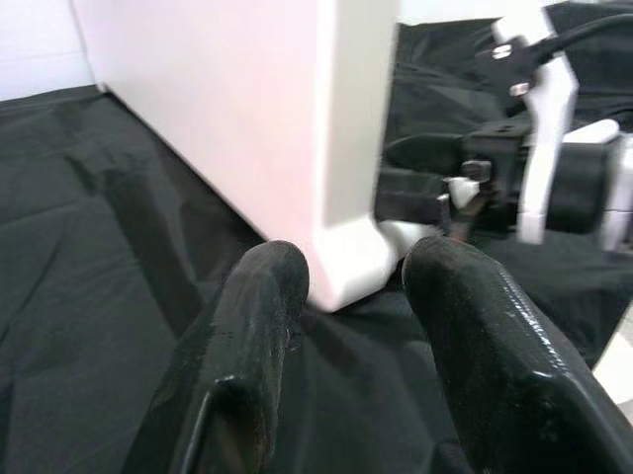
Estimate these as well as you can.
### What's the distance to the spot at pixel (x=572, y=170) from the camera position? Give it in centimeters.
roughly 18.0 cm

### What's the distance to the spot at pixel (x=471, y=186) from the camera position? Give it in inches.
roughly 8.1 in

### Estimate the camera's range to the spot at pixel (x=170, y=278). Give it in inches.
roughly 9.0 in

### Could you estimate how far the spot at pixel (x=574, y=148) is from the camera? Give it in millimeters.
roughly 181 mm

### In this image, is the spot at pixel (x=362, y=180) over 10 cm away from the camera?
yes

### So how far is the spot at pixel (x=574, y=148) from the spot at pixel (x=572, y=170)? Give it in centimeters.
roughly 1.0 cm

